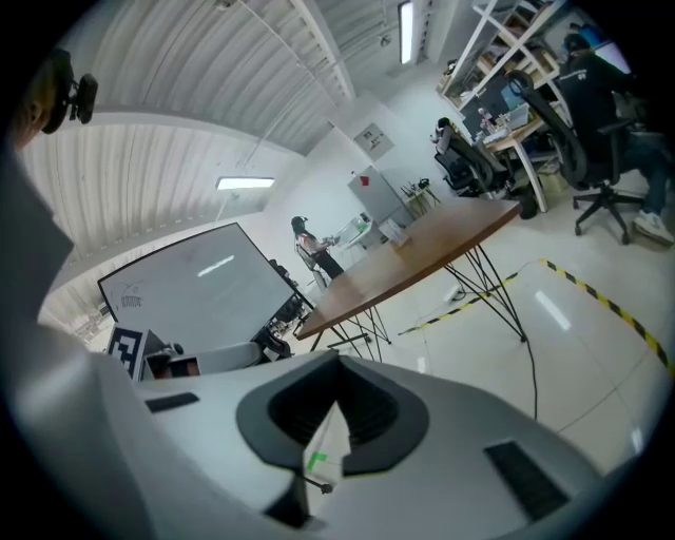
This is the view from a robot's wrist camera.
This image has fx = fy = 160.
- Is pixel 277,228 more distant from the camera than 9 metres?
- No.
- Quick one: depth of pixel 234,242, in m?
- Around 1.27 metres.
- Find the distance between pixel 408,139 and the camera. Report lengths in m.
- Around 2.24 metres.
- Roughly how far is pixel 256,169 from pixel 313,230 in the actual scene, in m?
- Around 1.73 metres.
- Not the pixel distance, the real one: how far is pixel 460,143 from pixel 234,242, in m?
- Around 2.38 metres.
